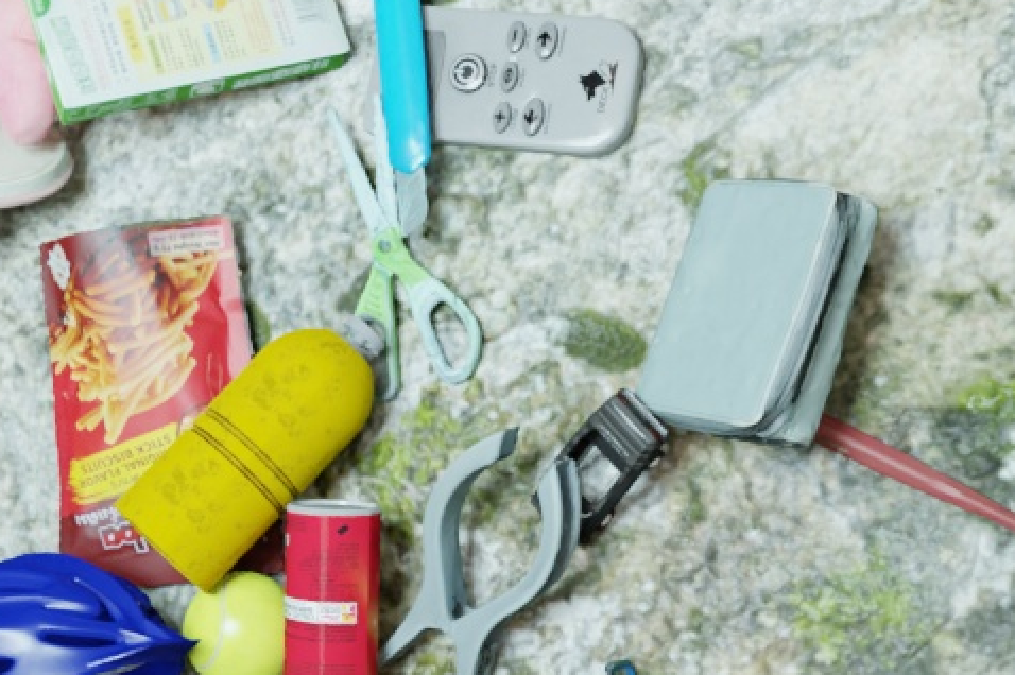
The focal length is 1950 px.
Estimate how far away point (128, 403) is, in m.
1.09
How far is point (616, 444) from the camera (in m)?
0.98
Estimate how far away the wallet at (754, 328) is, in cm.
96.5
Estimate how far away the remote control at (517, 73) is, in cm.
106.1
